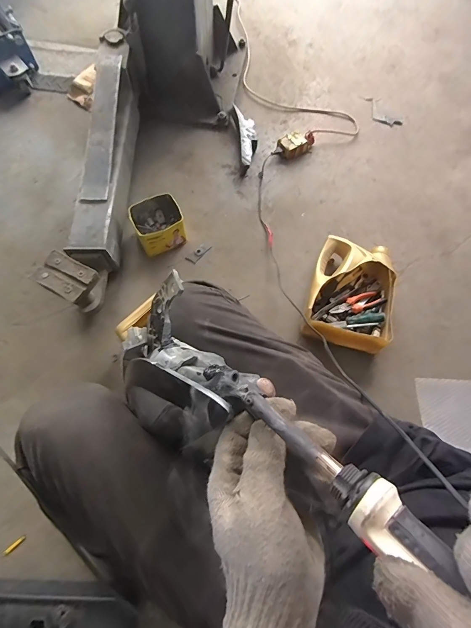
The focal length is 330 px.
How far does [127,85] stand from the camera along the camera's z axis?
3.322ft

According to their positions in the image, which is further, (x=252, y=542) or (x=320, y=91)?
(x=320, y=91)

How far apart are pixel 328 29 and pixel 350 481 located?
189.3cm

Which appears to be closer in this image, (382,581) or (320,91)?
(382,581)

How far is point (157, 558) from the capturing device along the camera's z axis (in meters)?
0.312

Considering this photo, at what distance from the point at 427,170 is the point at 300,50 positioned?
2.580 feet

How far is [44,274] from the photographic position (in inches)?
27.64

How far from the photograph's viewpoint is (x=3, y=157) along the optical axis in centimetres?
108.2

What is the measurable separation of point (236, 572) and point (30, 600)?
650mm

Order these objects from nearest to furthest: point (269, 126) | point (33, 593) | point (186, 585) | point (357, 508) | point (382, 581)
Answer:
point (382, 581) < point (357, 508) < point (186, 585) < point (33, 593) < point (269, 126)

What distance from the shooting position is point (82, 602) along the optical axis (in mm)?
609

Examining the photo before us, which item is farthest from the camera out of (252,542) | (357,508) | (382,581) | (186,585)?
(186,585)

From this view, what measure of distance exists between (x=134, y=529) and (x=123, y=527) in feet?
0.044

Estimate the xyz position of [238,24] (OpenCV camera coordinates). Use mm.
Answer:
(12, -1228, 1393)

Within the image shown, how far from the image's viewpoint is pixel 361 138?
117.5 cm

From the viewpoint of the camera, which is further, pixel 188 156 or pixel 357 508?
pixel 188 156

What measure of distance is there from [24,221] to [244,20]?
1.296 meters

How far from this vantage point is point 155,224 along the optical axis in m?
0.965

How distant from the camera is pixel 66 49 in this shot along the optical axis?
1.291 m

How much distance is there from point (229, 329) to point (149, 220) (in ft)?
2.181

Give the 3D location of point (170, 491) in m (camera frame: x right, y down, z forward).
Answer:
(-0.068, 0.187, 0.346)

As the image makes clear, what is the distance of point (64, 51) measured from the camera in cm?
129.3

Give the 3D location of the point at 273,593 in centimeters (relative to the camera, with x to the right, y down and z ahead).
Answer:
(2.2, 16.0, 18.8)
